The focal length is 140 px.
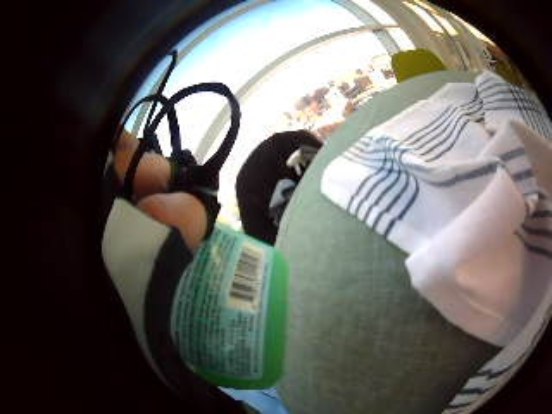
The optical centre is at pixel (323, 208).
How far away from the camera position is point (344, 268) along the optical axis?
0.330 feet

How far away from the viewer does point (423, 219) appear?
77 millimetres

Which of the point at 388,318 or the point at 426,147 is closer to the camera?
the point at 388,318

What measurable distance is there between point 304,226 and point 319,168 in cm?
10.2

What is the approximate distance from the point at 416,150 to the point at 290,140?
0.593 m

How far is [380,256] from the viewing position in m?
0.088

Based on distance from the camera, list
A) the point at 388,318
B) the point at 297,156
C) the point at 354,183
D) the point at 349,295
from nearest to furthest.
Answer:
1. the point at 388,318
2. the point at 349,295
3. the point at 354,183
4. the point at 297,156

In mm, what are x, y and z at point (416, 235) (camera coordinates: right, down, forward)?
(60, 17, 77)

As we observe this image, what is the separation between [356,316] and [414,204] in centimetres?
8.6

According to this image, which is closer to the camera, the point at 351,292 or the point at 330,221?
the point at 351,292

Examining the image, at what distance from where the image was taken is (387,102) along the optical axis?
0.624 feet

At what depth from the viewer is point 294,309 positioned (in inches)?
4.24

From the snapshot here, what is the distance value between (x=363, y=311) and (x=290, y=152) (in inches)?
24.39

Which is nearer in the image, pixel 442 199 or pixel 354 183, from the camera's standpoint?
pixel 442 199

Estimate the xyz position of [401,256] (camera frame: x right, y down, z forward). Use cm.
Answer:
(5.0, 3.0, 7.9)

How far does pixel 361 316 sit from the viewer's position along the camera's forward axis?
72mm

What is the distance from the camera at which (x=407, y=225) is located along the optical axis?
0.275ft

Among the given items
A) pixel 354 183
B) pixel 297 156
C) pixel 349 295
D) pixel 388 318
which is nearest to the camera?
pixel 388 318

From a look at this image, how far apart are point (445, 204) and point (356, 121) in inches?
8.85

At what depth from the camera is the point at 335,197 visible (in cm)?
14.2

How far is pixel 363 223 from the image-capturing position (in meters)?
0.111

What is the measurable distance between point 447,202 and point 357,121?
0.710 ft

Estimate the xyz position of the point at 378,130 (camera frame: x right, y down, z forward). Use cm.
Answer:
(6.5, -9.4, 14.3)
